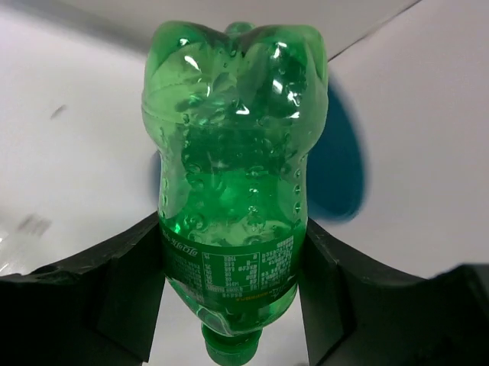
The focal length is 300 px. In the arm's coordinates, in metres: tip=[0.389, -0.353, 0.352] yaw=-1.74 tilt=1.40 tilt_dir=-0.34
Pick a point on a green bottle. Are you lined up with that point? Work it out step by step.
Green bottle: pixel (234, 175)
Going straight down, the gripper lands at: (54, 283)
Gap right in the image ≈ -0.032 m, after correcting for the viewing angle (in raw pixels, the point is right of the landing spot)
Gap up in the image ≈ -0.001 m
Image right, in the arm's axes = (cos(yaw), sin(yaw)) = (cos(-1.74), sin(-1.74)) = (-0.168, -0.986)
Image up, in the arm's axes = (-sin(yaw), cos(yaw)) = (0.986, -0.168)
Move = gap right * image right + gap up * image up = -0.032 * (-0.168, -0.986) + (-0.001) * (0.986, -0.168) = (0.004, 0.032) m
Goal = tip + move = (0.389, -0.353) + (0.004, 0.032) = (0.393, -0.321) m
Length of the move = sqrt(0.004^2 + 0.032^2) = 0.032 m
Lined up (within 0.02 m)? 0.032 >= 0.02, so no
